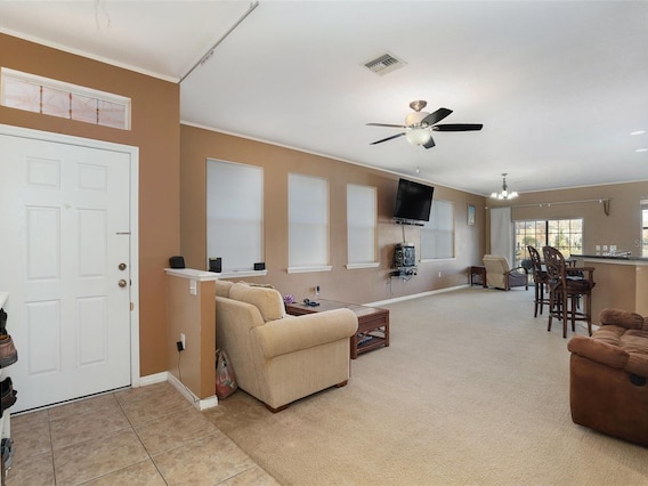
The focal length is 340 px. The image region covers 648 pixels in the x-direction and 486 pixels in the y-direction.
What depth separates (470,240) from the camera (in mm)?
9910

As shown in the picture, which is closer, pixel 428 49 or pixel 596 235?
pixel 428 49

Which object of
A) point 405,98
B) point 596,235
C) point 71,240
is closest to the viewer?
point 71,240

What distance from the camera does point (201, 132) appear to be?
4.27m

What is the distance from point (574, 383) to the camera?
2412 mm

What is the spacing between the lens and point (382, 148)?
18.2ft

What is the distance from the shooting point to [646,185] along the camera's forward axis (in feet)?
26.5

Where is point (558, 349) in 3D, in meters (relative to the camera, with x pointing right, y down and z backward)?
(2.76, 1.26, -4.14)

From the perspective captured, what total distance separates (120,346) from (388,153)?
15.6ft

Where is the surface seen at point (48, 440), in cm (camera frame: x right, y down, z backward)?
(-176, 126, -210)

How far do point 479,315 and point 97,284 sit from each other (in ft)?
18.7

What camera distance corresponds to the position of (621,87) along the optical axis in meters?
3.39

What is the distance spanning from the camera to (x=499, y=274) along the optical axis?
9.06 metres

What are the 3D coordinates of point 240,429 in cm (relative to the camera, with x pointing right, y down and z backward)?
(-58, 127, -230)

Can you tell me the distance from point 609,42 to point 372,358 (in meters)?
3.40

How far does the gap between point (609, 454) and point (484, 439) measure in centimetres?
69

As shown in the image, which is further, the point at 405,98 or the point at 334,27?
the point at 405,98

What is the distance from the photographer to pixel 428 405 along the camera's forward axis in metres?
2.69

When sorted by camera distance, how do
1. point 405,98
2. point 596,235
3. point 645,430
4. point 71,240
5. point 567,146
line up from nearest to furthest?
1. point 645,430
2. point 71,240
3. point 405,98
4. point 567,146
5. point 596,235

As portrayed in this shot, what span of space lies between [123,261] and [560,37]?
3.85 m

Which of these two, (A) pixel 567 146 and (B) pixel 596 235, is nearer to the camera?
(A) pixel 567 146

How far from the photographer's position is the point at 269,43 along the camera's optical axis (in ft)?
8.50

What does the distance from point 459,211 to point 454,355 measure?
20.6ft
